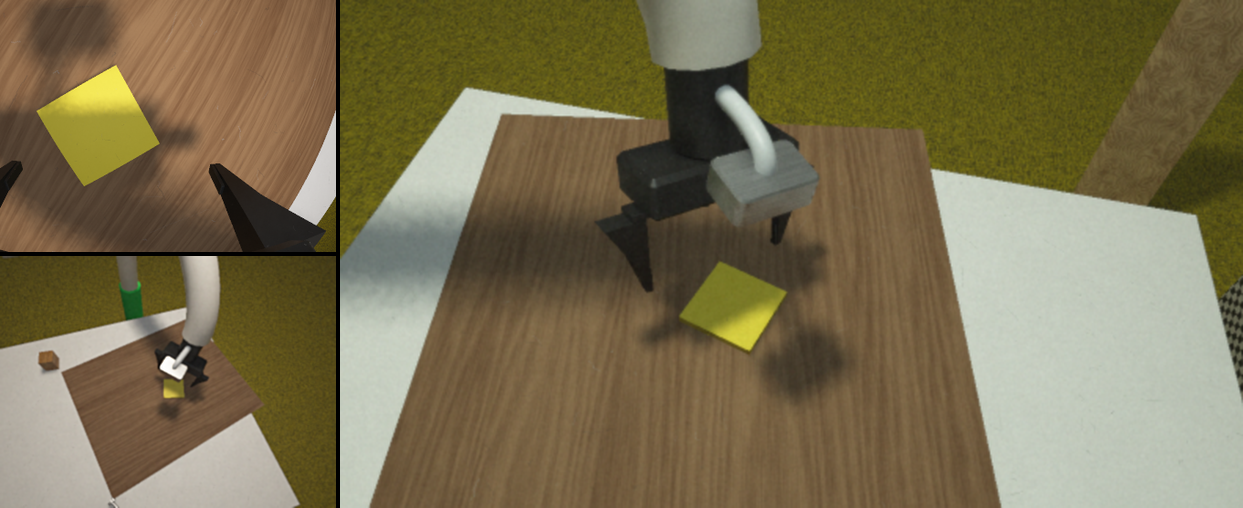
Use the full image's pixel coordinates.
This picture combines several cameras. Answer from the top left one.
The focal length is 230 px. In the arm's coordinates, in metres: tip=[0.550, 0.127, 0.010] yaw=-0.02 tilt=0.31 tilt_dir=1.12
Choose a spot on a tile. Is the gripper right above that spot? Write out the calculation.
Tile: pixel (99, 126)
Going straight down, the gripper lands at: (110, 150)
Error right in the picture ≈ -0.007 m
Error up in the picture ≈ 0.018 m
Picture right, in the arm's axes = (cos(yaw), sin(yaw)) = (cos(-0.02), sin(-0.02)) = (1.000, -0.020)
Picture up, in the arm's axes = (-sin(yaw), cos(yaw)) = (0.020, 1.000)
Move = error right * picture right + error up * picture up = -0.007 * (1.000, -0.020) + 0.018 * (0.020, 1.000) = (-0.007, 0.018) m
Goal = tip + move = (0.550, 0.127) + (-0.007, 0.018) = (0.543, 0.145) m
Distance to move = sqrt((-0.007)^2 + 0.018^2) = 0.019 m
Lined up (within 0.02 m)? 0.019 < 0.02, so yes
